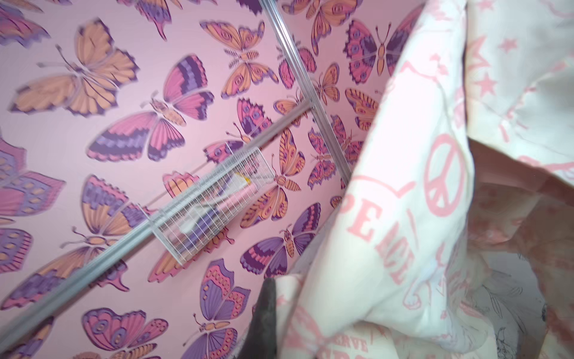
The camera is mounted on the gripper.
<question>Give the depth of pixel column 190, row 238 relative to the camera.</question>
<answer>Approx. 42.9 cm.</answer>
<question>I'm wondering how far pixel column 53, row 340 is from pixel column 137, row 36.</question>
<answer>Approx. 66.2 cm.</answer>
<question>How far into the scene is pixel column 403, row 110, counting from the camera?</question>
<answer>Approx. 7.4 cm.</answer>
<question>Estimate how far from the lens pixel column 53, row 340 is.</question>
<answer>Approx. 39.7 cm.</answer>
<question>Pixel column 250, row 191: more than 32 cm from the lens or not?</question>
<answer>Yes.</answer>
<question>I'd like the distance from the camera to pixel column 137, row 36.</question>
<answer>Approx. 52.2 cm.</answer>
